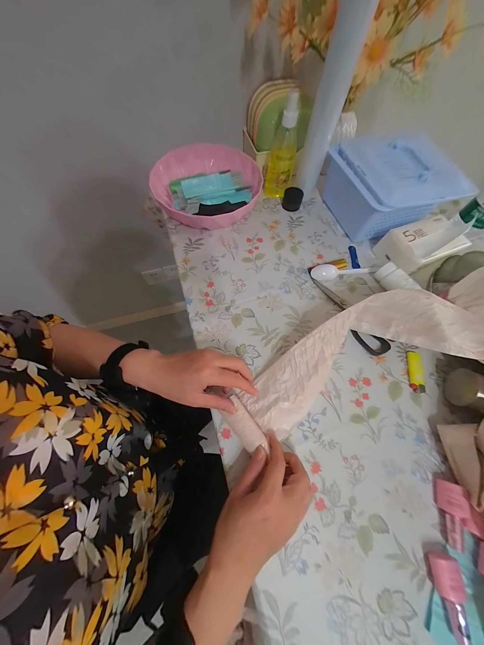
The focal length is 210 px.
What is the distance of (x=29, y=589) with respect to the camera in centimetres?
15.7

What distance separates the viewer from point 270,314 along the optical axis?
0.40 meters

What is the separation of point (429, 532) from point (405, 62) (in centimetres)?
73.8

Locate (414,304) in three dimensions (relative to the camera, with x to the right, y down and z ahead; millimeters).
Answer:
(266, -29, 329)

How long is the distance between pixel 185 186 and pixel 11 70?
28.0 cm

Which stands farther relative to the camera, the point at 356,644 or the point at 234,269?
the point at 234,269

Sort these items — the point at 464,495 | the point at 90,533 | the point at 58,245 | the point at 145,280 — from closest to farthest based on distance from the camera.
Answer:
the point at 90,533 → the point at 464,495 → the point at 58,245 → the point at 145,280

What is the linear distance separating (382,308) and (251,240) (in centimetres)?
28.6

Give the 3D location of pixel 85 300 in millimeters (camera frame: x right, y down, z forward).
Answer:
(-700, -99, 952)

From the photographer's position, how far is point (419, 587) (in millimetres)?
255

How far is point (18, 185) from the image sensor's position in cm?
52.6

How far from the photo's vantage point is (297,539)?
27.1cm

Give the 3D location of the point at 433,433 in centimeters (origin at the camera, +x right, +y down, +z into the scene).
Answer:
(29.1, 16.9, 32.4)

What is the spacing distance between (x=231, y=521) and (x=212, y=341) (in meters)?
0.23

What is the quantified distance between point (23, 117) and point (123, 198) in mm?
213

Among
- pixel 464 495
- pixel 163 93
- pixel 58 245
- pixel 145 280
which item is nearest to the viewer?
pixel 464 495

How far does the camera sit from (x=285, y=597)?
0.25 meters

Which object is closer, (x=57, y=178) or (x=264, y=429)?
(x=264, y=429)

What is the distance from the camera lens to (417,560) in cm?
26.6

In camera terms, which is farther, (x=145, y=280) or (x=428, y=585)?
(x=145, y=280)

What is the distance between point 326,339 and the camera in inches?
12.81

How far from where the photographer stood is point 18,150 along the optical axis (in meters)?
0.45

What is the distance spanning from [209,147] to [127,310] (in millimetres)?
854
